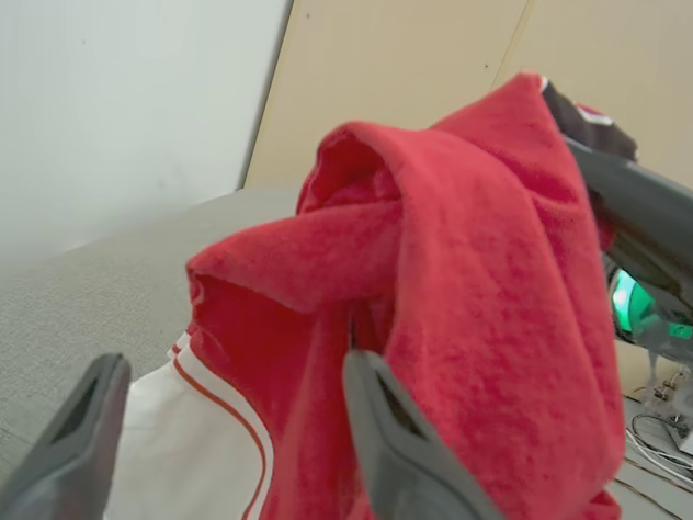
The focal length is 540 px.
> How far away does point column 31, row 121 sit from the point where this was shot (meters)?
Point column 31, row 121 lies at roughly 0.751 m from the camera.
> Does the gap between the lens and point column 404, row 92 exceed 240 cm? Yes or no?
no
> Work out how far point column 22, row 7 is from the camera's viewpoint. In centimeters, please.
The estimated depth of point column 22, row 7 from the camera is 67.4 cm.
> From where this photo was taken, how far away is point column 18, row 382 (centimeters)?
Point column 18, row 382 sits 36.7 cm from the camera.
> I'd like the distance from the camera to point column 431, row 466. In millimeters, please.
Point column 431, row 466 appears at a camera distance of 79 mm.
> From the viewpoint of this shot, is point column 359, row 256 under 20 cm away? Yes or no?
yes
